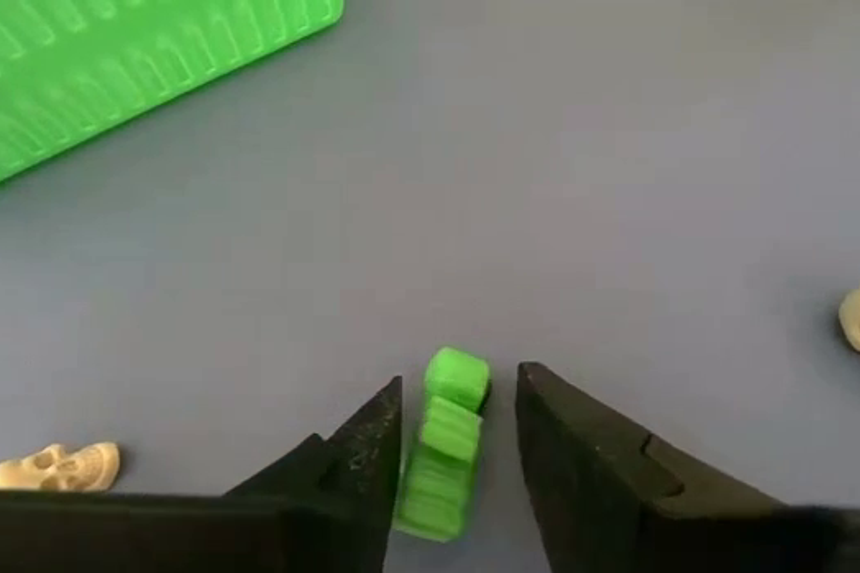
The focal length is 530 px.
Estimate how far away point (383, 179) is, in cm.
12.0
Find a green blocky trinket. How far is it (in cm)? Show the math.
Position in the image: (442, 444)
Edges: (426, 539), (463, 352)
Size in the image = sqrt((463 - 426)^2 + (539 - 352)^2) = 191 px
Real size ≈ 3.3 cm
Depth = focal length * real size / size in the image = 530 * 3.3 / 191 = 9.2 cm
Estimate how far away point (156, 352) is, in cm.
11.2
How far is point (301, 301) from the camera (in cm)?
11.2
